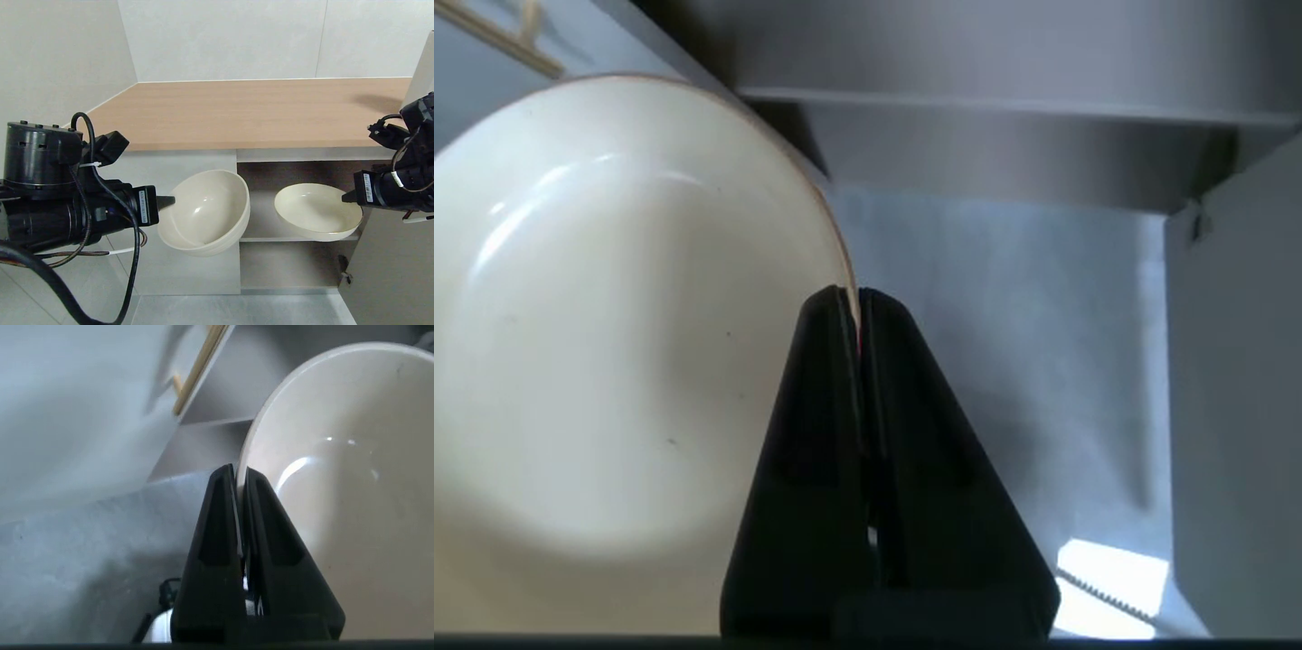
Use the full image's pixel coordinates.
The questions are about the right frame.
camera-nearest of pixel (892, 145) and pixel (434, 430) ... pixel (434, 430)
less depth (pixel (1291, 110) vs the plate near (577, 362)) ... plate near (577, 362)
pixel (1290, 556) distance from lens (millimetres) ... 381
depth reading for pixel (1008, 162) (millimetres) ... 698
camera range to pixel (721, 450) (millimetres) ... 153
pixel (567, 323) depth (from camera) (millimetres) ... 163
